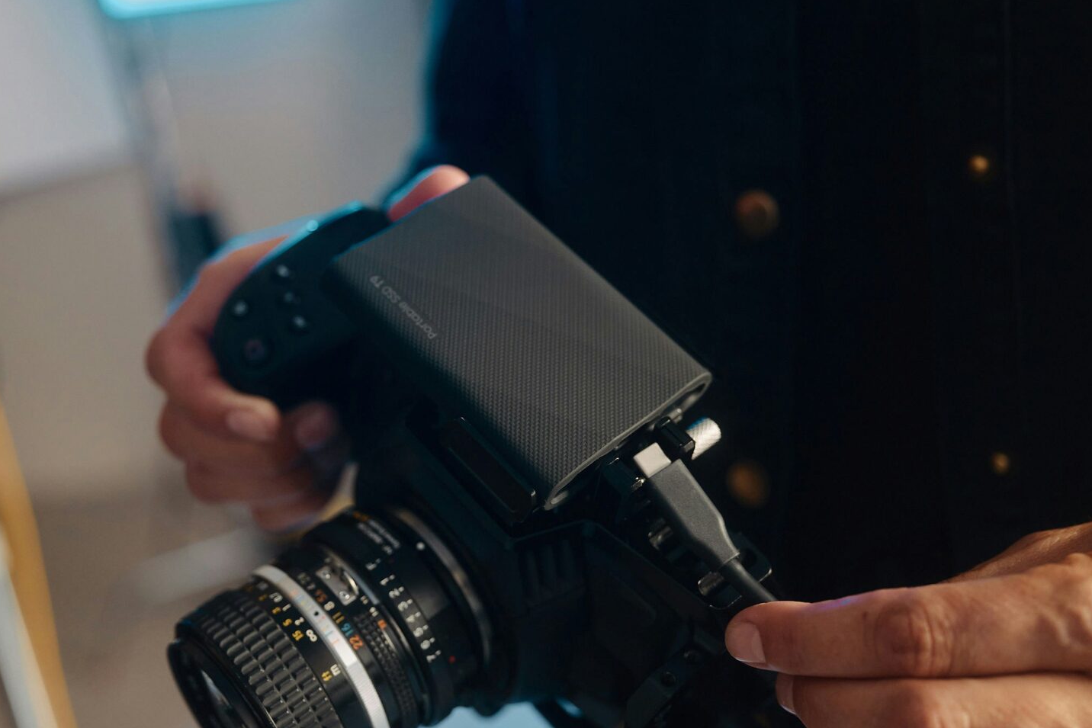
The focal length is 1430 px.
(1) Determine the distance from the cable plug into camera near (698, 509) to the camera lens near (332, 654). [centimeters]
Solution: 11.0 cm
(2) Check the length of the cable plug into camera near (698, 509). [centimeters]
Solution: 4.8 cm
(3) How broad is the cable plug into camera near (698, 509) in centimeters?
Solution: 1.2 cm
